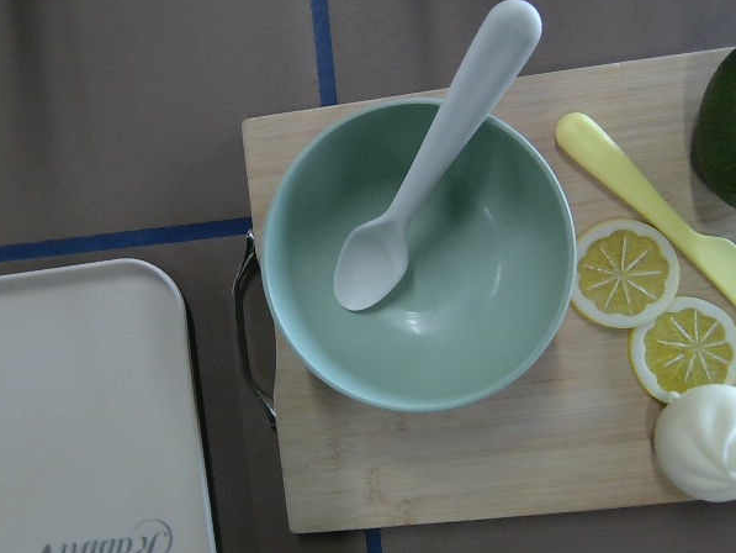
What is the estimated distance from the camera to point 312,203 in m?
0.28

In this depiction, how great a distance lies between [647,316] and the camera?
30.7 cm

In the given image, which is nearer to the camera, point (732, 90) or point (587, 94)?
point (732, 90)

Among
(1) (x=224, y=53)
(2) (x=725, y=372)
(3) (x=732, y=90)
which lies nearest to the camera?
(3) (x=732, y=90)

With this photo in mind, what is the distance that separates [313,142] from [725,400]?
23.9cm

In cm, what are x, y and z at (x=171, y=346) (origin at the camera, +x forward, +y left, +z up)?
(34.6, 11.9, -4.2)

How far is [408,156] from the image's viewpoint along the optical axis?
28.3 cm

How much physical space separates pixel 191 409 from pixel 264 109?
0.19m

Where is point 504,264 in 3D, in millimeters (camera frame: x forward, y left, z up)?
(282, -67, 6)

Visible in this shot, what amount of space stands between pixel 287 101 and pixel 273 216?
112 mm

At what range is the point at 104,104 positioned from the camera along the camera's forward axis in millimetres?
348

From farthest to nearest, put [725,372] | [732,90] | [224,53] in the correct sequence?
[224,53], [725,372], [732,90]

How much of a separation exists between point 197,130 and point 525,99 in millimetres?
193

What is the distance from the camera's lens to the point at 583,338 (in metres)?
0.31

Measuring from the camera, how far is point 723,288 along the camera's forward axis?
30.4 cm

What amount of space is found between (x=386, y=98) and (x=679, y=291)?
19.2cm

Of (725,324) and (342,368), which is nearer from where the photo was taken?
(342,368)

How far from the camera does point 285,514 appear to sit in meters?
0.34

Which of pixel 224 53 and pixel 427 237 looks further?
pixel 224 53

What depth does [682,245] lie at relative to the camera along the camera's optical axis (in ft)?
1.00

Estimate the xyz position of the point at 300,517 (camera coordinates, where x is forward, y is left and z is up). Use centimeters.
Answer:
(32.7, 3.9, -13.8)

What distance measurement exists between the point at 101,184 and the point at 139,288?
68 mm

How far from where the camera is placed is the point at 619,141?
309mm
